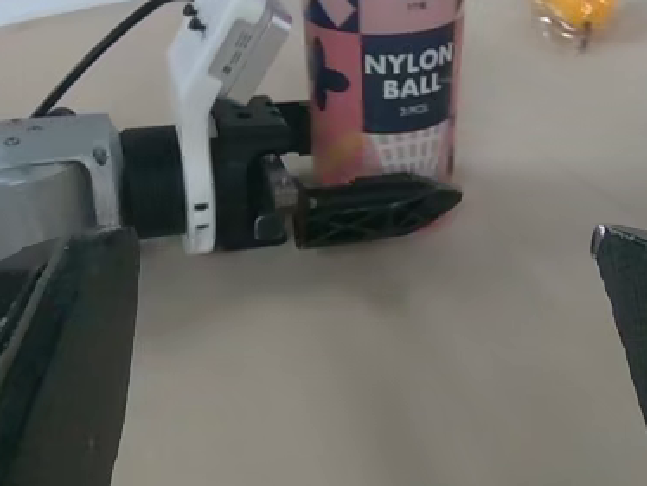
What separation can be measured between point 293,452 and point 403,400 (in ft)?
0.136

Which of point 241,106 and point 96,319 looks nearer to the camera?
point 96,319

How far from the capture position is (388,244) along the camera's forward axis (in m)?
0.304

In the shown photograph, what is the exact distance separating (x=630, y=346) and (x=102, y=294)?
0.070m

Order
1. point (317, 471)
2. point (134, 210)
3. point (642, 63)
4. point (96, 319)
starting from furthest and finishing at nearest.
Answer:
point (642, 63)
point (134, 210)
point (317, 471)
point (96, 319)

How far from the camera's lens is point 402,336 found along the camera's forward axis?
0.260m

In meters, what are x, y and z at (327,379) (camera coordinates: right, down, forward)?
(0.001, 0.048, 0.245)

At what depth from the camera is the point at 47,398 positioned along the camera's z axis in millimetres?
64

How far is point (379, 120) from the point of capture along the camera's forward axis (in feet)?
0.907

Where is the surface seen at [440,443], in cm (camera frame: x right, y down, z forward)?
(3.6, 6.3, 22.1)

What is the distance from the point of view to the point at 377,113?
274 millimetres

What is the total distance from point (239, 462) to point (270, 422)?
0.018 metres

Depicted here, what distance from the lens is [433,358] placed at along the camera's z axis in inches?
9.85

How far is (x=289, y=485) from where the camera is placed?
21.3 centimetres

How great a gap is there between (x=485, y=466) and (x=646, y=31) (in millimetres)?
385

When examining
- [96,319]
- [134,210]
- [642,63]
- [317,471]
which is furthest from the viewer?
[642,63]

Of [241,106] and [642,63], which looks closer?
[241,106]

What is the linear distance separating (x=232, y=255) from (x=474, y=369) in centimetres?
11.9

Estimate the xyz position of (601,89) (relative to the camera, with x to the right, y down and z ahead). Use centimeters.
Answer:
(16.8, -9.3, 41.0)

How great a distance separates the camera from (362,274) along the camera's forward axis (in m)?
0.290

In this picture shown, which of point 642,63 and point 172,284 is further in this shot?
point 642,63

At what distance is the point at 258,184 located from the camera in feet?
0.915

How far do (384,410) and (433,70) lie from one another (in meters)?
0.134
